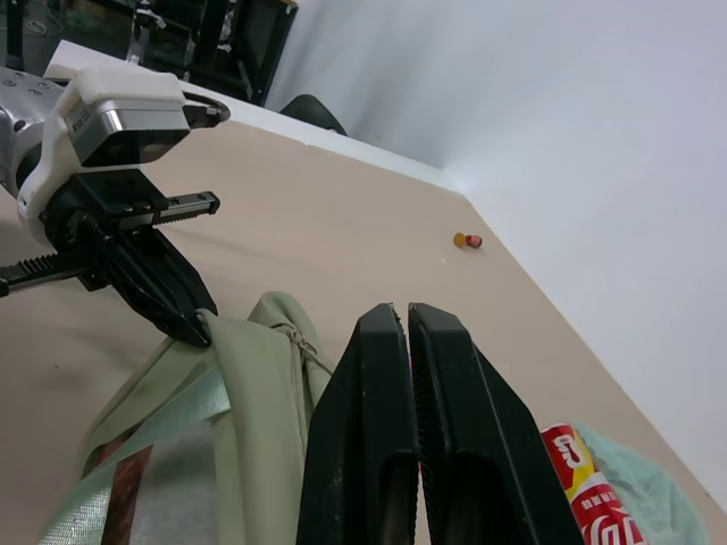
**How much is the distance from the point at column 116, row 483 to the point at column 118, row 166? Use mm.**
154 millimeters.

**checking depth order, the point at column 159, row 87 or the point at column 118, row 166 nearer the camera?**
The point at column 159, row 87.

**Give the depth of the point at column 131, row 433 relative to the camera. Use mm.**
232 millimeters.

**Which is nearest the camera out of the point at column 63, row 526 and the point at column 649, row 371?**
The point at column 63, row 526.

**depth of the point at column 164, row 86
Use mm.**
205 millimeters.

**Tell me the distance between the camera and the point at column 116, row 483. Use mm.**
194 millimeters.

